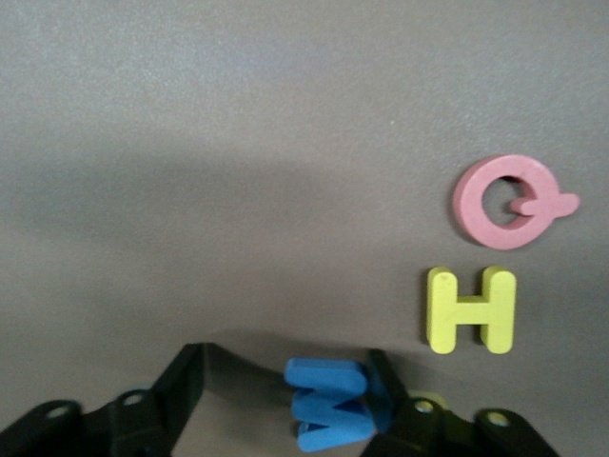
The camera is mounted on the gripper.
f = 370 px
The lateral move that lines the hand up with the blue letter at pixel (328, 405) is 18 millimeters right.
